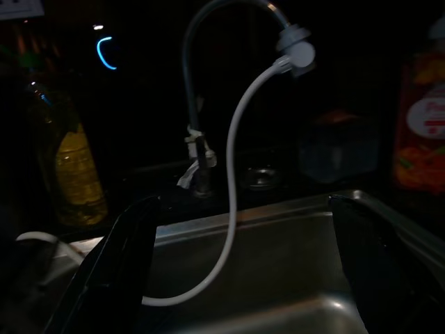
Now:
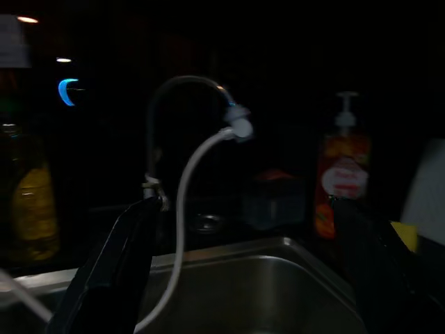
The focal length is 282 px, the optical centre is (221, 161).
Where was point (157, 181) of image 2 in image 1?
[201, 134]
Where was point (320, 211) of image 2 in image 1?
[405, 156]
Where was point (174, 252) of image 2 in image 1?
[226, 211]
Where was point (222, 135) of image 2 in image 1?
[277, 67]
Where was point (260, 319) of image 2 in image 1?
[327, 280]
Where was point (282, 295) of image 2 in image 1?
hidden
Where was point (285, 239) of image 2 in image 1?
[356, 192]
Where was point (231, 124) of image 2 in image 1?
[287, 52]
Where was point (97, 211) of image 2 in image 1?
[142, 171]
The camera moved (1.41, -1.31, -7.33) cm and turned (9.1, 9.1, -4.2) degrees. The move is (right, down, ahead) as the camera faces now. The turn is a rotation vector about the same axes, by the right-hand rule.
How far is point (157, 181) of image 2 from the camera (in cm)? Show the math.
Match in image 1: (201, 134)
Lens distortion: small
Without the rotation = (201, 134) rotated by (-9.1, -9.1, 4.2) degrees = (156, 176)
Shift in y = 176 − 181 = -5 px, too small to triangulate
Depth ≈ 50.1 cm
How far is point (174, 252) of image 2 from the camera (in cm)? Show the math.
Match in image 1: (226, 211)
Lens distortion: small
Without the rotation = (226, 211) rotated by (-9.1, -9.1, 4.2) degrees = (175, 258)
Shift in y = 258 − 252 = 6 px, too small to triangulate
Depth ≈ 50.5 cm
